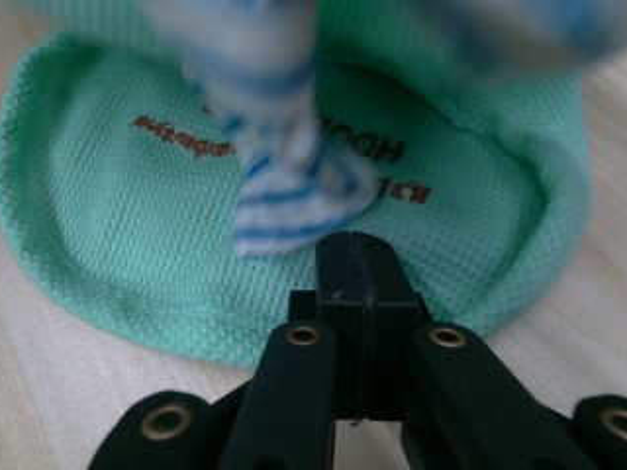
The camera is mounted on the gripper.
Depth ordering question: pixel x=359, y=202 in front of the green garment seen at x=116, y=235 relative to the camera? yes
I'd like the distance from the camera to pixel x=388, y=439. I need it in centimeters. approximately 9.2 centimeters
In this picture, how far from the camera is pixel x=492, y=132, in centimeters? approximately 12.6 centimeters
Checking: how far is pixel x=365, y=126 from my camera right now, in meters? approximately 0.133 meters
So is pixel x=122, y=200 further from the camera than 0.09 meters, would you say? yes
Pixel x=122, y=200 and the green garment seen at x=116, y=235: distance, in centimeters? approximately 1.2 centimeters
